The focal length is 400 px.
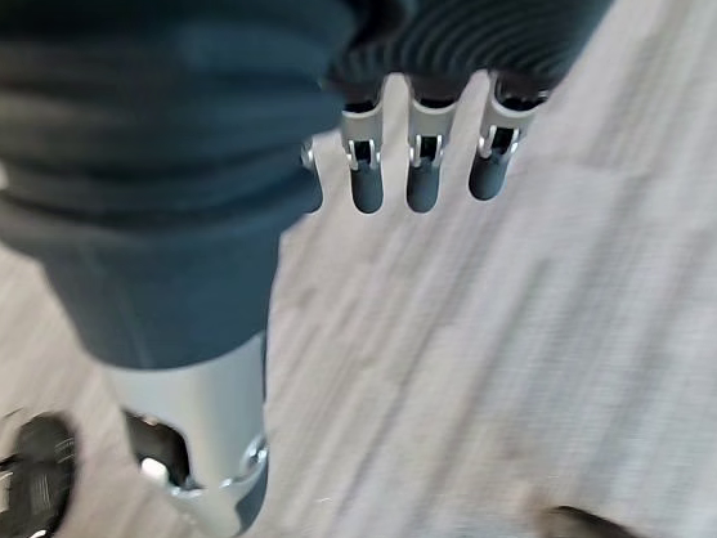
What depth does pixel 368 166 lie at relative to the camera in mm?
160

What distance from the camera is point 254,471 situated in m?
0.075

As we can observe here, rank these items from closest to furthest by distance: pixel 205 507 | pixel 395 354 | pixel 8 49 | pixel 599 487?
pixel 8 49 < pixel 205 507 < pixel 599 487 < pixel 395 354

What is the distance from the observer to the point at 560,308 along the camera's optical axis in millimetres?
623

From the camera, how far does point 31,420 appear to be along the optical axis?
1.203 m

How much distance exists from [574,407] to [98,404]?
117.7 centimetres

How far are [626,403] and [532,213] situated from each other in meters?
0.315

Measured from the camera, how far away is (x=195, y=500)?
0.072 metres

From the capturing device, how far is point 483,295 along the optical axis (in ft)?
2.238

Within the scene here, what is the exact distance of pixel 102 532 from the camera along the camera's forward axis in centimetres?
92.2

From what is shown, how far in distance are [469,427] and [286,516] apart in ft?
1.217

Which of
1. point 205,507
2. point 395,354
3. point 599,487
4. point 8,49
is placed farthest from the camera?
point 395,354

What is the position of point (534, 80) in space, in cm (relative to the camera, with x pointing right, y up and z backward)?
(3.2, 3.4, -7.7)

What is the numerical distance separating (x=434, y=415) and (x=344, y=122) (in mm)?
613

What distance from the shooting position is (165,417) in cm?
6.2

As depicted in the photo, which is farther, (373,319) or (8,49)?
(373,319)

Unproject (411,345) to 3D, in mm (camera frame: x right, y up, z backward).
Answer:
(93, -135, -712)

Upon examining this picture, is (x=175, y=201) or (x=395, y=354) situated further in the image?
(x=395, y=354)

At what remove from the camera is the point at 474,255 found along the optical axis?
71.4cm

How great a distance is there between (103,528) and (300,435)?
0.609 meters

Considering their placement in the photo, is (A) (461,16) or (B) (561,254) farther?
(B) (561,254)

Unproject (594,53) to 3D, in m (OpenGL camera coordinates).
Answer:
(0.411, 0.376, -0.746)

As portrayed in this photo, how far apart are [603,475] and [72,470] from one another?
4.060ft
